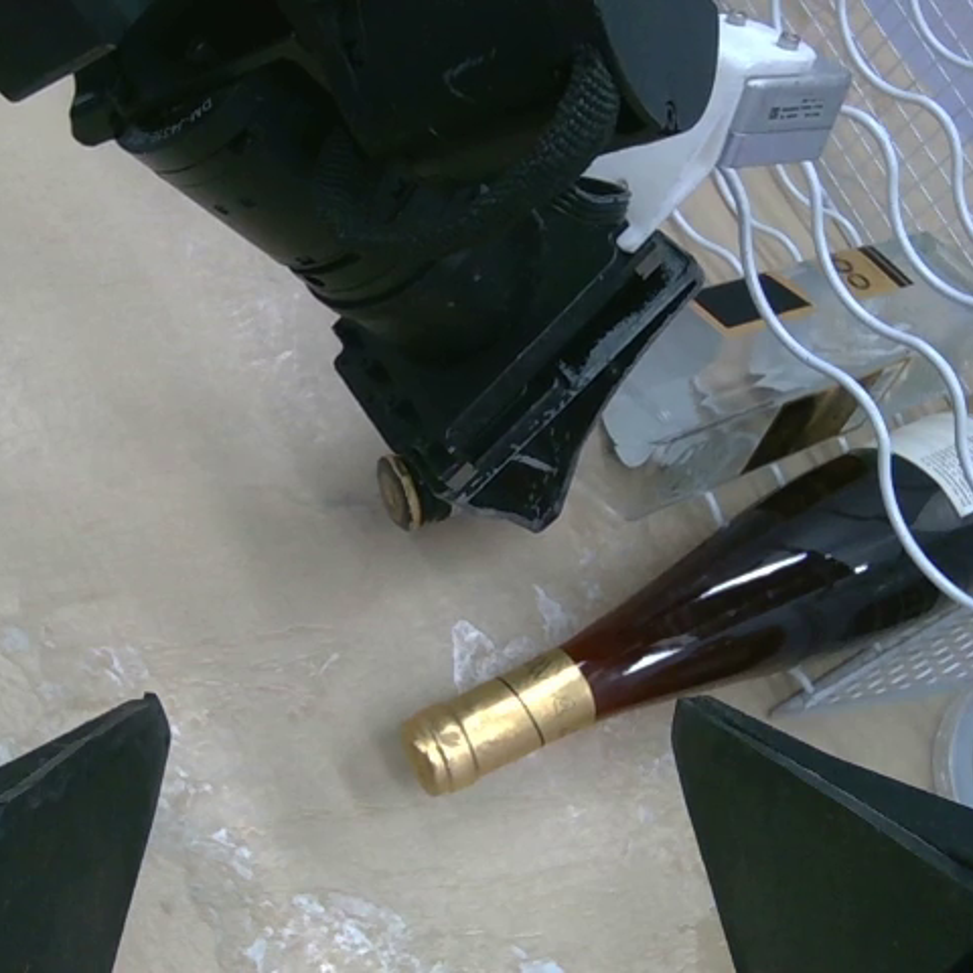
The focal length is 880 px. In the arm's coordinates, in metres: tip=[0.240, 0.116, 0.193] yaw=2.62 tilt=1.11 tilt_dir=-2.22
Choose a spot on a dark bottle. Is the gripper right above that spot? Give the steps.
Dark bottle: at (801, 578)
Where the gripper would land: (282, 776)
Offset right in the picture ≈ 0.178 m
Offset up in the picture ≈ 0.068 m
Picture right, in the arm's axes = (cos(yaw), sin(yaw)) = (cos(2.62), sin(2.62)) = (-0.867, 0.498)
Picture up, in the arm's axes = (-sin(yaw), cos(yaw)) = (-0.498, -0.867)
Move = offset right × picture right + offset up × picture up = 0.178 × (-0.867, 0.498) + 0.068 × (-0.498, -0.867) = (-0.188, 0.030) m
Goal = tip + move = (0.240, 0.116) + (-0.188, 0.030) = (0.052, 0.146) m
Length of the move = √((-0.188)² + 0.030²) = 0.190 m
Lined up (within 0.02 m)? 0.190 ≥ 0.02, so no
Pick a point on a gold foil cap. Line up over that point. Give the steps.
Gold foil cap: at (528, 708)
Where the gripper would land: (282, 776)
Offset right in the picture ≈ 0.076 m
Offset up in the picture ≈ 0.021 m
Picture right, in the arm's axes = (cos(yaw), sin(yaw)) = (cos(2.62), sin(2.62)) = (-0.867, 0.498)
Picture up, in the arm's axes = (-sin(yaw), cos(yaw)) = (-0.498, -0.867)
Move = offset right × picture right + offset up × picture up = 0.076 × (-0.867, 0.498) + 0.021 × (-0.498, -0.867) = (-0.076, 0.020) m
Goal = tip + move = (0.240, 0.116) + (-0.076, 0.020) = (0.164, 0.136) m
Length of the move = √((-0.076)² + 0.020²) = 0.079 m
Lined up before the move (within 0.02 m)? 0.079 ≥ 0.02, so no
